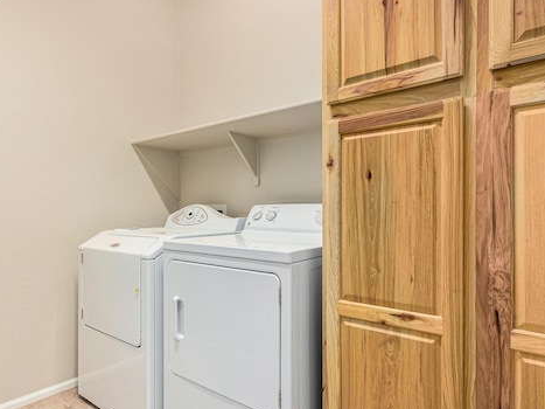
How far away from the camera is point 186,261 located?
1607 mm

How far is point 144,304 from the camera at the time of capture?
67.6 inches

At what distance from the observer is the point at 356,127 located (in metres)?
1.16

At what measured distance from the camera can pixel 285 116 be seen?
191cm

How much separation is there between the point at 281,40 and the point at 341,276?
5.75ft

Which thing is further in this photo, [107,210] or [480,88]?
[107,210]

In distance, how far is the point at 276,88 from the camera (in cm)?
241

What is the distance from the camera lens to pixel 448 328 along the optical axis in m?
0.97

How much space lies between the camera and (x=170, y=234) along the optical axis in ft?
7.03

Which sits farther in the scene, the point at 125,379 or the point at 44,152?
the point at 44,152

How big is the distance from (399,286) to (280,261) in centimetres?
41

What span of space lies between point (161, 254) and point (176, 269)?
0.17 meters

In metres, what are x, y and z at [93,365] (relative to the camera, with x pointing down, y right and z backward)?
(0.90, -1.00, -2.02)

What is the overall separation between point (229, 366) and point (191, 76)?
226 centimetres

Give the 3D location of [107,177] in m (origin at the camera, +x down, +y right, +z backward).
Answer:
(-0.18, -1.12, -2.48)

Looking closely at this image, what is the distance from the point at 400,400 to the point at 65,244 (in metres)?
2.08

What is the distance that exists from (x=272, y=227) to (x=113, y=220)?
3.94ft

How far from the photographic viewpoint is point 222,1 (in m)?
2.70

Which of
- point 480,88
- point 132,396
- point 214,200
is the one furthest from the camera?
point 214,200

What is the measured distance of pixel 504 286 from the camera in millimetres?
895

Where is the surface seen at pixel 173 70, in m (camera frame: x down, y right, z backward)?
(-1.06, -0.79, -2.93)

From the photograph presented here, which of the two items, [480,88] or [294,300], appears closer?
[480,88]

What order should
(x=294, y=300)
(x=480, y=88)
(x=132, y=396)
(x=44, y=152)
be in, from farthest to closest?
1. (x=44, y=152)
2. (x=132, y=396)
3. (x=294, y=300)
4. (x=480, y=88)
